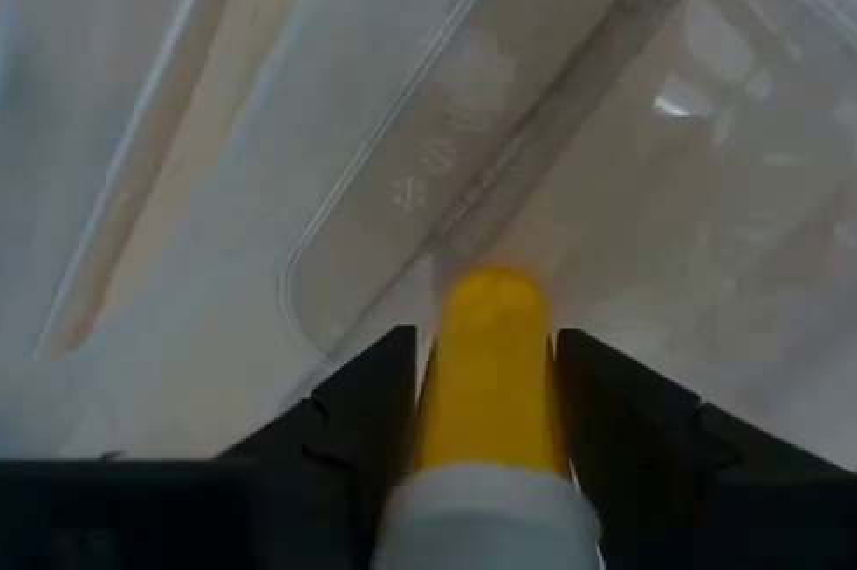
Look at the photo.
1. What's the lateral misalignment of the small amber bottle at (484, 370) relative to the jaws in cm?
left by 0.5
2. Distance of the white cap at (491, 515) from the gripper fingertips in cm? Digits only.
5.9
